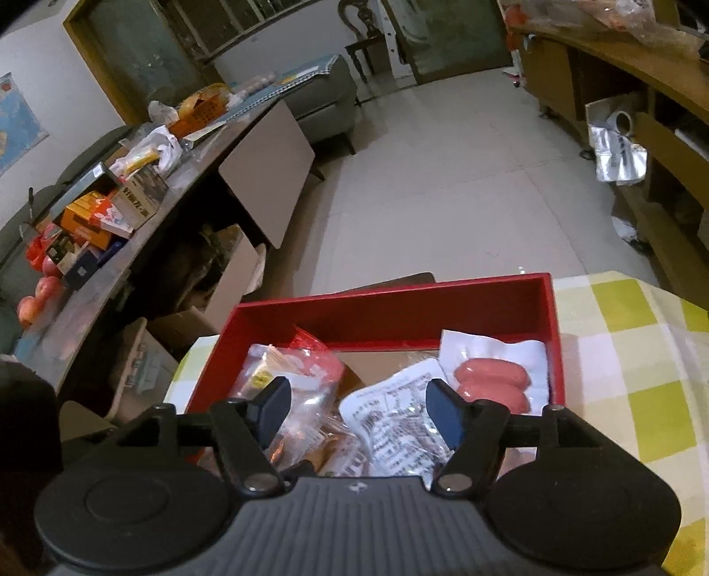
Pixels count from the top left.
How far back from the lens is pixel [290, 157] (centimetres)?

102.2 cm

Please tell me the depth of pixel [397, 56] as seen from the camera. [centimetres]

207.0 cm

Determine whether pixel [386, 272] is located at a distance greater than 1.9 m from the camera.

No

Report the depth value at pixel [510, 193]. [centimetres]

79.1 cm

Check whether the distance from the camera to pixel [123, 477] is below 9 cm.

Yes

